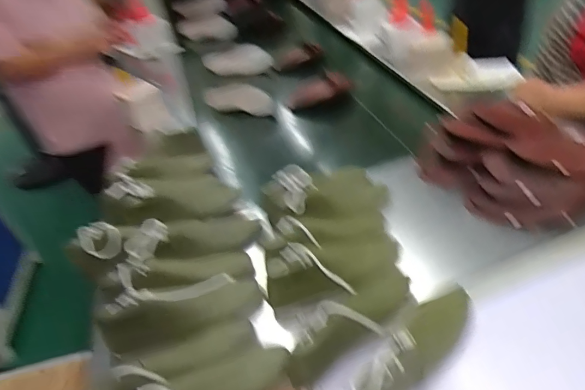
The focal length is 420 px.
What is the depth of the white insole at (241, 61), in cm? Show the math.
Endpoints: (202, 60), (273, 59)
Real size ~ 27.7 cm
Apparent size = sqrt((273 - 202)**2 + (60 - 59)**2) = 71 px
Depth = focal length * real size / apparent size = 420 * 27.7 / 71 = 163.9 cm
